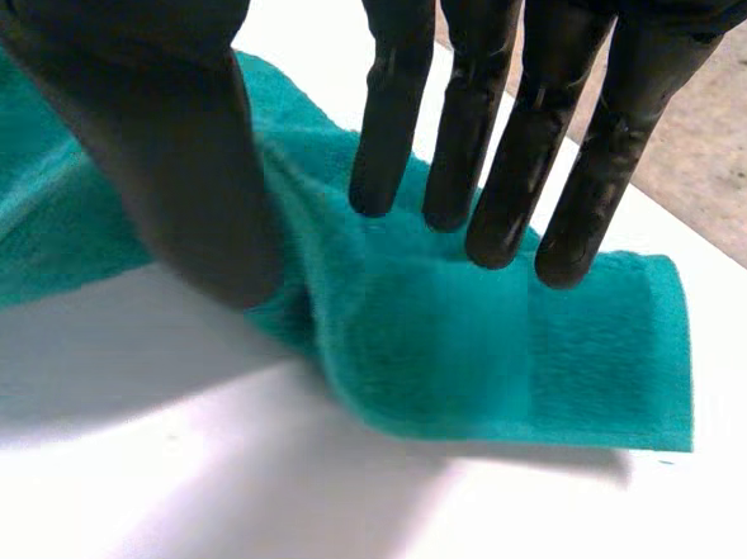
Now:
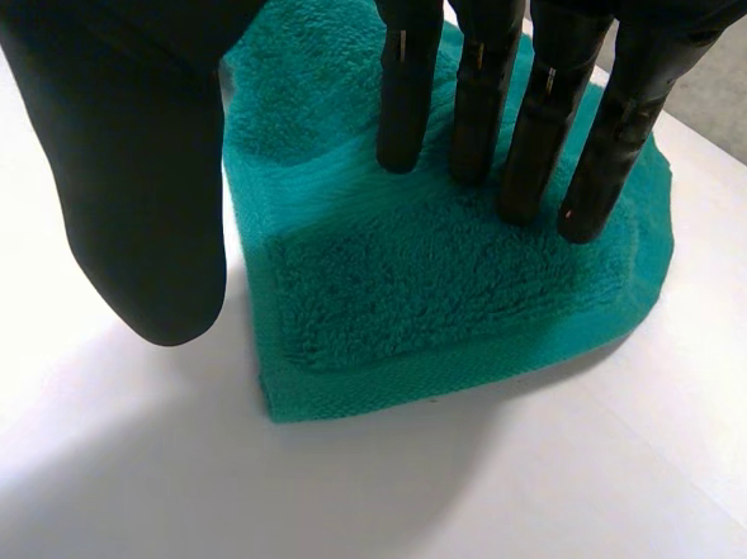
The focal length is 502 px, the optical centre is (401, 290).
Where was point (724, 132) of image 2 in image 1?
out of view
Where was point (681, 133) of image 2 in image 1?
[722, 267]
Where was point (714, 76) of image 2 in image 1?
out of view
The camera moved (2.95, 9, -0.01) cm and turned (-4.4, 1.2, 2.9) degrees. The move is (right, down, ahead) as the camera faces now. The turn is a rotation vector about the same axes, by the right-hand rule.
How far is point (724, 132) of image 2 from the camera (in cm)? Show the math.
Match in image 1: out of view, so can't triangulate
Depth: about 57.0 cm
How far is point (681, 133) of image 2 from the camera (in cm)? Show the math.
Match in image 1: (722, 267)
Lens distortion: small
Without the rotation = (722, 267) rotated by (4.4, -1.2, -2.9) degrees = (707, 213)
Disparity in y = 213 - 133 = 80 px
Pixels from centre = 213 - 290 = -77 px
Depth = (focal length * move down - pixels from centre * move ahead) / disparity = (502 * 9 - (-77) * (-0.01)) / 80 = (4518 - 0.77) / 80 = 4517.23 / 80 = 56.5 cm
